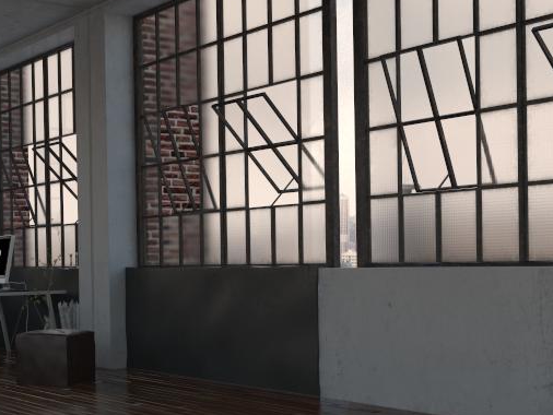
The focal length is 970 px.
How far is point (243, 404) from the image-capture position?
631cm

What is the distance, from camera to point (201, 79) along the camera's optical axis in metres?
8.02

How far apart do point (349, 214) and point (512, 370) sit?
3511 centimetres

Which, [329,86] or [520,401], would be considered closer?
[520,401]

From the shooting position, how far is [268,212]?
7328 mm

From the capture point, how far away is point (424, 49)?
6.00m

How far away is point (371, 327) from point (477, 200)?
3.56 feet

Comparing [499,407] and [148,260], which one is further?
[148,260]

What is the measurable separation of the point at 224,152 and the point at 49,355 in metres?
2.11

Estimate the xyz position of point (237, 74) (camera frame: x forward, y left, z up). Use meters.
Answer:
(7.65, 0.31, 1.03)

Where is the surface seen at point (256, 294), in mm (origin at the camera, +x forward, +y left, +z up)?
(7173, 150, -645)

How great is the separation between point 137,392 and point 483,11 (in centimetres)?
349

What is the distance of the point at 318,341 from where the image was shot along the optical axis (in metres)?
6.65

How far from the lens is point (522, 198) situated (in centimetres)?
558

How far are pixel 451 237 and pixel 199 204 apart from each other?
2846 millimetres

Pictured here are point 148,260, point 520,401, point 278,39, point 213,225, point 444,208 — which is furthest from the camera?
point 148,260

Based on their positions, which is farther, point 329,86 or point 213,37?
point 213,37

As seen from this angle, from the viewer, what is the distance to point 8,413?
19.6 feet

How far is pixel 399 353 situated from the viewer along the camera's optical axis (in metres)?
6.09

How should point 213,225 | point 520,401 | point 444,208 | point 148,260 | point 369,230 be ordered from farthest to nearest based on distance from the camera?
point 148,260, point 213,225, point 369,230, point 444,208, point 520,401

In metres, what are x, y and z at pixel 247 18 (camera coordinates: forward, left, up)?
(7.57, 0.23, 1.45)

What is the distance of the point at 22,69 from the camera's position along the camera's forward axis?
1063 cm

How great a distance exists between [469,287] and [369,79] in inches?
64.7
